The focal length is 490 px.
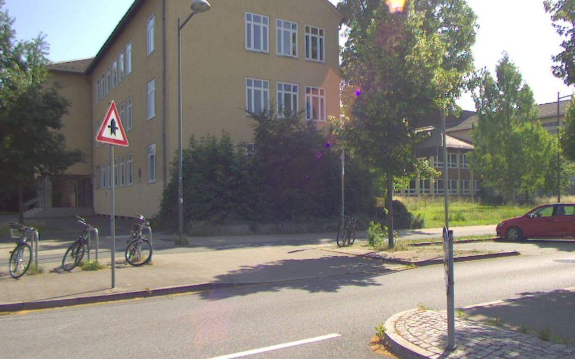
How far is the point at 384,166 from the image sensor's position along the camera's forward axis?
14409 millimetres

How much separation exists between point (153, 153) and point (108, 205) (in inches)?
483

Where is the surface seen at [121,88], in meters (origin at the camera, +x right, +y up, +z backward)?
(-11.36, 5.99, -33.87)

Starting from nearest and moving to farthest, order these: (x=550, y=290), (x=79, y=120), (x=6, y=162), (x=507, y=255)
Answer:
(x=550, y=290)
(x=507, y=255)
(x=6, y=162)
(x=79, y=120)

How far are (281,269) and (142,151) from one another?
21.0 metres

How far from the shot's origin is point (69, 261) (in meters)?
10.7

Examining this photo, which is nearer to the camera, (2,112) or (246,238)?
(246,238)

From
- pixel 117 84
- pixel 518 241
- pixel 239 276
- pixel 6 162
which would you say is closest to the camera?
pixel 239 276

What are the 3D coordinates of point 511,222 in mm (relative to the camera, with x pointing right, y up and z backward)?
(8938, -1658, -19325)

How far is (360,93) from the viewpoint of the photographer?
13.2 meters

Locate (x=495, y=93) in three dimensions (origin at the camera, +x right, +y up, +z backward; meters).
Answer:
(19.31, 7.70, -45.36)

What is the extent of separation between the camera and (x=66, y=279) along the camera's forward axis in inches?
349

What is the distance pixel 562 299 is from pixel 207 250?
357 inches

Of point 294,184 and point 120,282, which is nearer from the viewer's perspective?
point 120,282

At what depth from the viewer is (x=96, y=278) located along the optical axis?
892 centimetres

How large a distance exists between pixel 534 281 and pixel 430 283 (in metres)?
1.70

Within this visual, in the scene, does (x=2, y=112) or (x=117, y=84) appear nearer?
(x=2, y=112)

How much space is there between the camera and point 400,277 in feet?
29.3

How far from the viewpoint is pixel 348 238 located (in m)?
16.2

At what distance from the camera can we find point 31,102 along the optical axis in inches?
844

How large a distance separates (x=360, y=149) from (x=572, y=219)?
32.2ft

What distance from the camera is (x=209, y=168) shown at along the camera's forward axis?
71.0 feet

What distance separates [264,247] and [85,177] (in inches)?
1510
